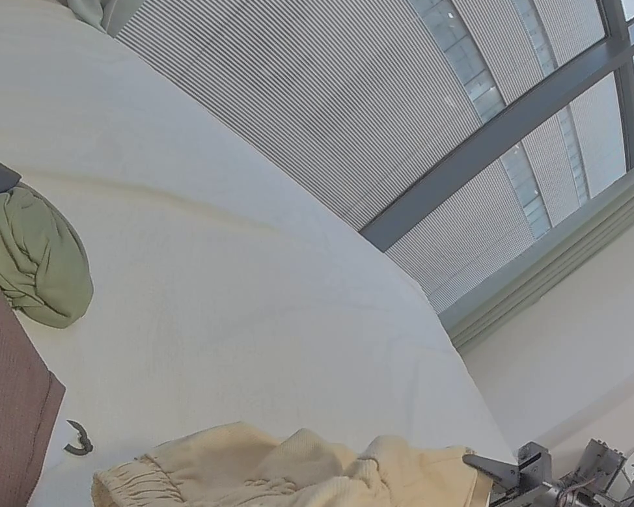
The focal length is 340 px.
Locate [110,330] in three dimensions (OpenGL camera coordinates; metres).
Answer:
(-0.189, -0.061, -0.282)

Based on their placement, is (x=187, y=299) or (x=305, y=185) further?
(x=305, y=185)

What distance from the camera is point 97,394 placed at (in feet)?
0.755

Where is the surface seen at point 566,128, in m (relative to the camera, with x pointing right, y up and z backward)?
(1.184, 0.690, -1.397)

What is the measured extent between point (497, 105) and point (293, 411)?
1.577m

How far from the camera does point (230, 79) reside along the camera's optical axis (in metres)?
1.137

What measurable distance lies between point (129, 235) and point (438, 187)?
1340 millimetres

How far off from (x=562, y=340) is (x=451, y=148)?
1.339 meters

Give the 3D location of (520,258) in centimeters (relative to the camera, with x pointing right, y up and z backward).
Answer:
(113.6, 1.8, -170.9)

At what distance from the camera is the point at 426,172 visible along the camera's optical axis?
1.534 m

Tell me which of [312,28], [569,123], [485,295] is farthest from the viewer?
[485,295]

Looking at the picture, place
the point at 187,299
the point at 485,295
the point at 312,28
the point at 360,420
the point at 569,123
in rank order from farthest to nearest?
the point at 485,295
the point at 569,123
the point at 312,28
the point at 360,420
the point at 187,299

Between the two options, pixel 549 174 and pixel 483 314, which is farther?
pixel 483 314

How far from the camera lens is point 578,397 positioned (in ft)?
4.790

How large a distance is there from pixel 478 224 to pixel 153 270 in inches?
64.21

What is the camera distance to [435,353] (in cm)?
102.4

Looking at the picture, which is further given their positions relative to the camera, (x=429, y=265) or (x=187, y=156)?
(x=429, y=265)

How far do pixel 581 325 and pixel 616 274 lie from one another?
1.360 ft

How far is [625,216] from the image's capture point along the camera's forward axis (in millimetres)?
1597

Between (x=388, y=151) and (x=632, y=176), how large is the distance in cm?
148.5

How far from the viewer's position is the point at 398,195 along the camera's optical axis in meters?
1.582

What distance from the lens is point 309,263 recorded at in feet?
2.472

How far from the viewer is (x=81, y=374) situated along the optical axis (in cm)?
23.2
